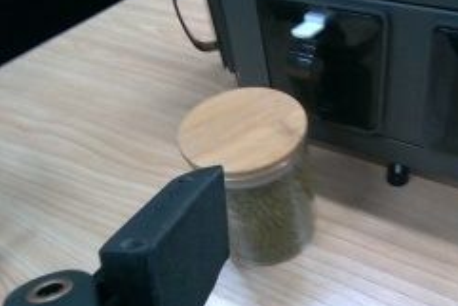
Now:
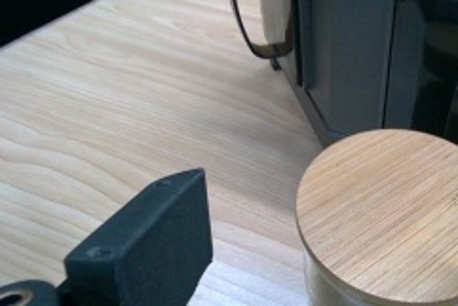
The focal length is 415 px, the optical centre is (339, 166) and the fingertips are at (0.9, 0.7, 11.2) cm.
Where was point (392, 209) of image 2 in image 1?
[233, 129]
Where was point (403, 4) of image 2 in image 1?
[261, 9]
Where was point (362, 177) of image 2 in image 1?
[221, 114]
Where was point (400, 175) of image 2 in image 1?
[244, 112]
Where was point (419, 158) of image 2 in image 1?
[261, 103]
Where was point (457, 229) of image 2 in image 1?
[268, 138]
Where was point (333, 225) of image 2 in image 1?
[196, 137]
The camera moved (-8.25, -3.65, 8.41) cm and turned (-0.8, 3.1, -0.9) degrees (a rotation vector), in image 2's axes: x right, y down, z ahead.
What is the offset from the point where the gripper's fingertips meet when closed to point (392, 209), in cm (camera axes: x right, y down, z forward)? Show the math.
Match in image 1: (233, 129)
Lens distortion: small
Corrected for the turn = (233, 129) rotated by (0.8, -3.1, 0.9) degrees = (209, 121)
Disparity in x = 209 − 392 = -183 px
Pixels from centre = 209 − 339 = -130 px
Depth = (focal length × move right − pixels from centre × move ahead) ÷ disparity = (415 × (-8.25) − (-130) × 8.41) ÷ (-183) = (-3423.75 − (-1093.3)) ÷ (-183) = -2330.45 ÷ (-183) = 12.7 cm
Right of the camera = (x − centre x) × depth ÷ focal length = (392 − 339) × 12.7 ÷ 415 = 1.6 cm
Down from the camera = (y − centre y) × depth ÷ focal length = (209 − 166) × 12.7 ÷ 415 = 1.3 cm
From the fingertips = (right, down, depth) − fingertips = (1.6, 1.3, 12.7) − (0.9, 0.7, 11.2) = (0.7, 0.6, 1.5) cm
If I closed now, would that point be between the fingertips? maybe
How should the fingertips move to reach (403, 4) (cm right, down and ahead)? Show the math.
Match in image 1: (261, 9)
Lens distortion: small
Corrected for the turn = (261, 9) rotated by (0.8, -3.1, 0.9) degrees = (240, -1)
Disparity in x = 240 − 403 = -163 px
Pixels from centre = 240 − 339 = -99 px
Depth = (focal length × move right − pixels from centre × move ahead) ÷ disparity = (415 × (-8.25) − (-99) × 8.41) ÷ (-163) = (-3423.75 − (-832.59)) ÷ (-163) = -2591.16 ÷ (-163) = 15.9 cm
Right of the camera = (x − centre x) × depth ÷ focal length = (403 − 339) × 15.9 ÷ 415 = 2.5 cm
Down from the camera = (y − centre y) × depth ÷ focal length = (4 − 166) × 15.9 ÷ 415 = -6.2 cm
From the fingertips = (right, down, depth) − fingertips = (2.5, -6.2, 15.9) − (0.9, 0.7, 11.2) = (1.6, -6.9, 4.7) cm
If I closed now, would that point be between the fingertips? no
